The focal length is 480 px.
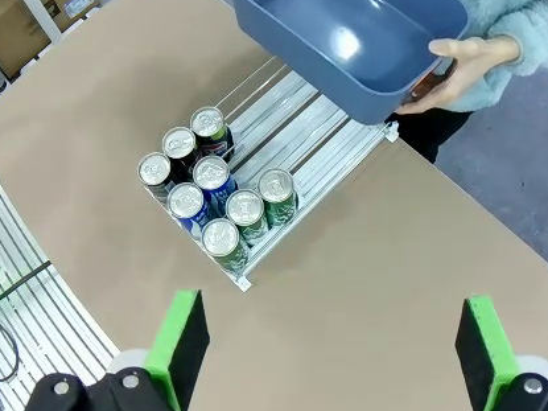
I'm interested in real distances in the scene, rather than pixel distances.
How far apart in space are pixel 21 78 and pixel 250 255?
0.65 m

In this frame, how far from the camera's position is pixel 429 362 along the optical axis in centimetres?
68.8

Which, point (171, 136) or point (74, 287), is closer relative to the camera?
point (171, 136)

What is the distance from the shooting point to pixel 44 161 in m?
0.85

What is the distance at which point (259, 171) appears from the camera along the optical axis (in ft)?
2.64

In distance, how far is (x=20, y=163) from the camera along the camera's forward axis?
85.3cm

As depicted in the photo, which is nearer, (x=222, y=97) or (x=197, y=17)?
(x=222, y=97)

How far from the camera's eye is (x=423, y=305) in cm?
71.7

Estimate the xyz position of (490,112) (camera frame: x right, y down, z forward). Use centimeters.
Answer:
(89.4, -37.8, 180.3)

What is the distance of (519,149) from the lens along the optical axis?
1746 millimetres

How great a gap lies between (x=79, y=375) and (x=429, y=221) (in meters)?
0.72

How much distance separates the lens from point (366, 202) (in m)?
0.78

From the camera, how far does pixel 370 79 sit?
0.61 meters

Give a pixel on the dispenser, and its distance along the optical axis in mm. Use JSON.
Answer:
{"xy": [300, 128], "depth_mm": 825}

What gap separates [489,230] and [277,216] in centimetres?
35.9

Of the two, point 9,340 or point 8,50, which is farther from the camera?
point 8,50

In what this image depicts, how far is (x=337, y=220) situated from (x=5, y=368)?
753 mm

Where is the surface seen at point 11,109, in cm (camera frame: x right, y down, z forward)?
(-56.5, -19.3, 89.4)
